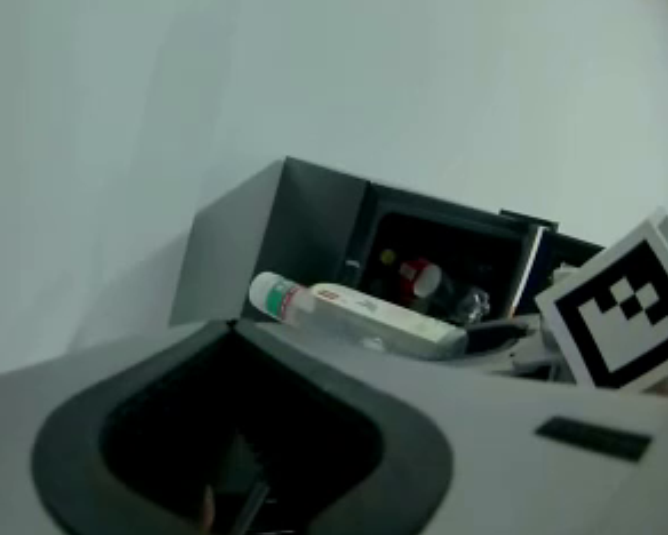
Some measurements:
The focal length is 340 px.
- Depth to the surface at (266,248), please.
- 76 cm
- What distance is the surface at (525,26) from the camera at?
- 87 cm
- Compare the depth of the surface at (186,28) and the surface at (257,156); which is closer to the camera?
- the surface at (186,28)
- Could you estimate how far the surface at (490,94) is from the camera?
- 90 cm
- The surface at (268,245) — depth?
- 75 cm
